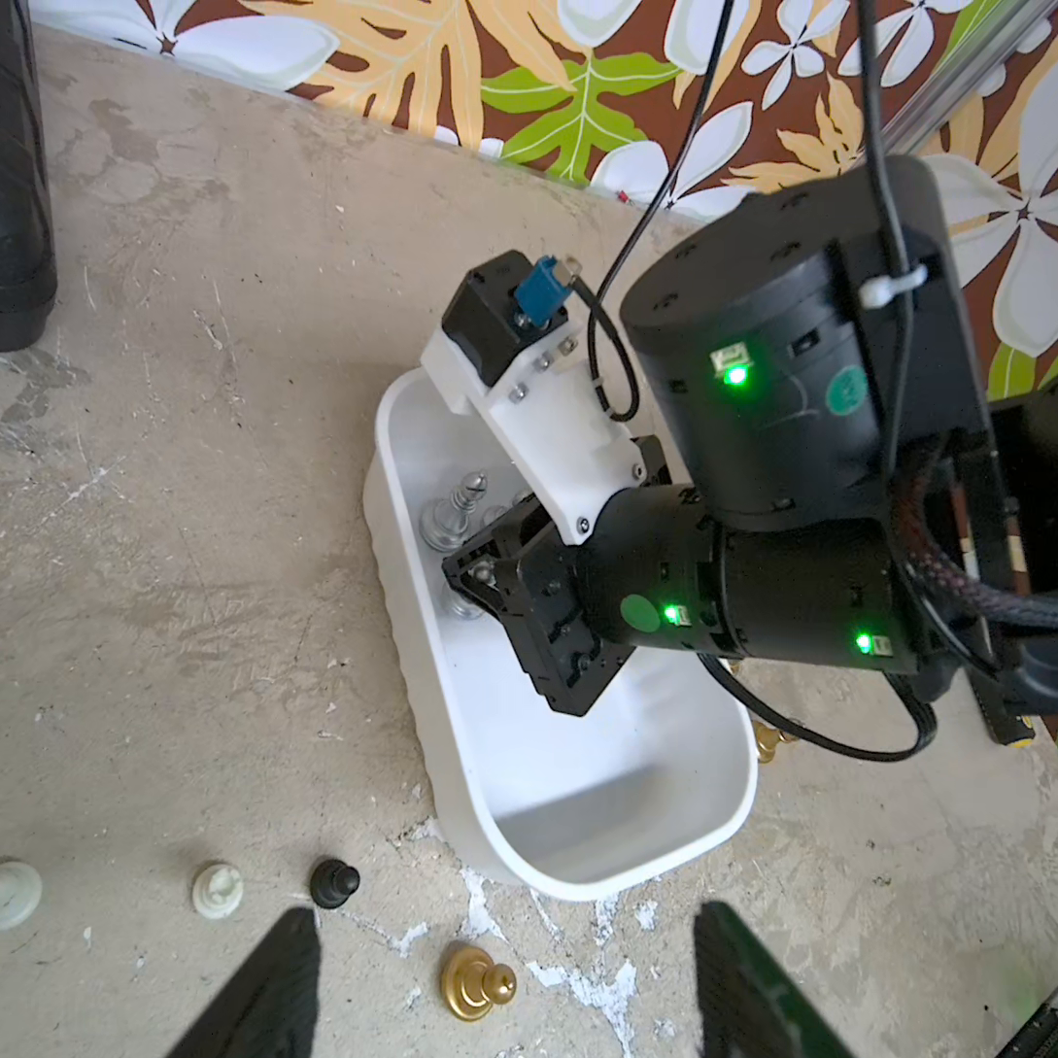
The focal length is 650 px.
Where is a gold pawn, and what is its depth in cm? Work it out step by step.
Position in the image: (474, 981)
Edges: (443, 966), (503, 1004)
Apparent size = sqrt((503 - 443)^2 + (1004 - 966)^2) = 71 px
Physical size: about 2.9 cm
Depth = focal length * physical size / apparent size = 650 * 2.9 / 71 = 26.5 cm
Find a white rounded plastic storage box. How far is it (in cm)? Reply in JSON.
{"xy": [577, 803], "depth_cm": 34.0}
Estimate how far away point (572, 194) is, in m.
0.614
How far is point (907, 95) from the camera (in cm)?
71.2
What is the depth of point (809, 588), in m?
0.182
